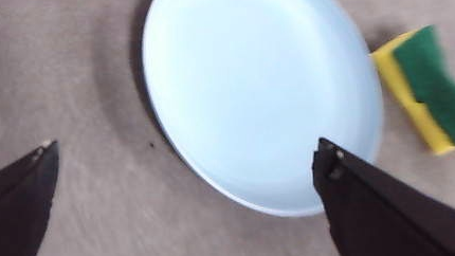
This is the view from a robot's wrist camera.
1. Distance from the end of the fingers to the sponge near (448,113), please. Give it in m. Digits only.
0.37
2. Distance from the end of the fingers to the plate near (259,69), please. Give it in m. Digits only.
0.27
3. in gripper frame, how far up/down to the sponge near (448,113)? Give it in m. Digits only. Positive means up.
-0.12
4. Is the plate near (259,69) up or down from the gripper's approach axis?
down
